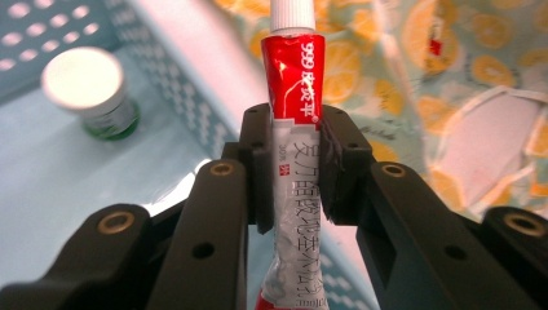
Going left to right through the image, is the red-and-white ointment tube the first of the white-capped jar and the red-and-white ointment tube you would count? no
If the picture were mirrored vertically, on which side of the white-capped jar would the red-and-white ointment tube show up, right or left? right
